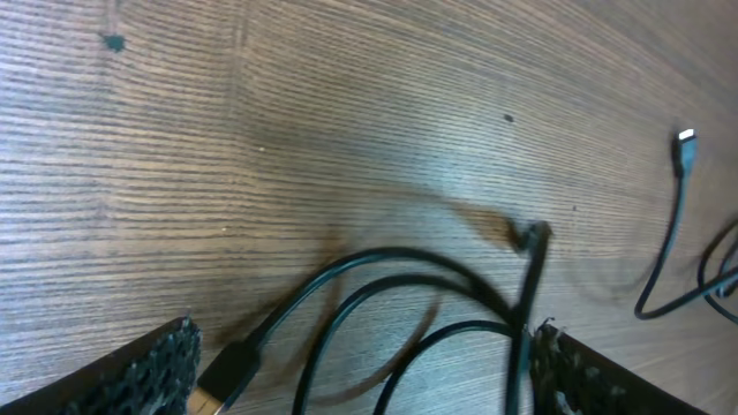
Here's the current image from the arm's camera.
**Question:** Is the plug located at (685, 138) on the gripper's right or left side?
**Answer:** From what I can see, right.

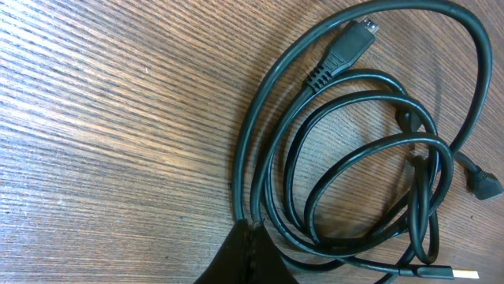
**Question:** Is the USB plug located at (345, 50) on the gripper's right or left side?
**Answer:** From what I can see, right.

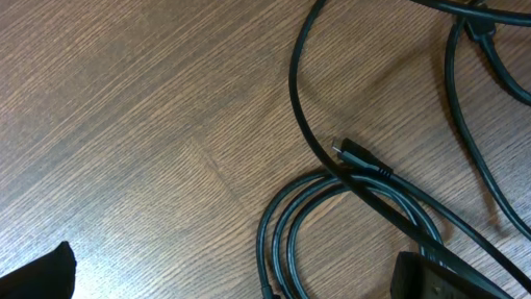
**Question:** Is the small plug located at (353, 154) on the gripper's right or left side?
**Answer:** From what I can see, right.

